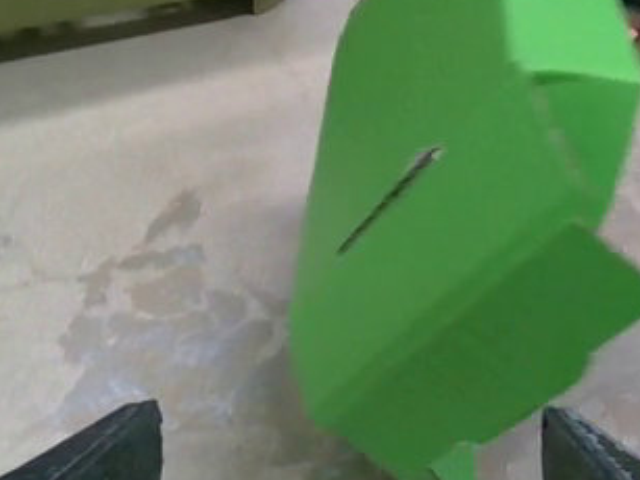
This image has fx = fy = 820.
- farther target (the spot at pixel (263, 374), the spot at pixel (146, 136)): the spot at pixel (146, 136)
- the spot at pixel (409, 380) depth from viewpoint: 15 cm
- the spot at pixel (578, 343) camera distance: 14 cm
